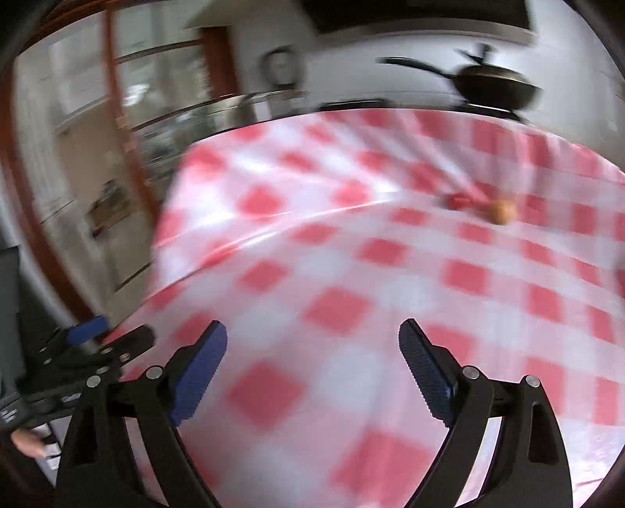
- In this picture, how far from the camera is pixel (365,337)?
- 8.2 inches
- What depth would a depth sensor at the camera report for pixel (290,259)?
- 12.8 inches
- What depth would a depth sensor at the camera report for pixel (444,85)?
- 25.6 inches
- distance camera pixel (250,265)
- 12.8 inches
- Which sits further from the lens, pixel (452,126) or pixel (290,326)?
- pixel (452,126)
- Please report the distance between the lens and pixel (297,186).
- 14.5 inches
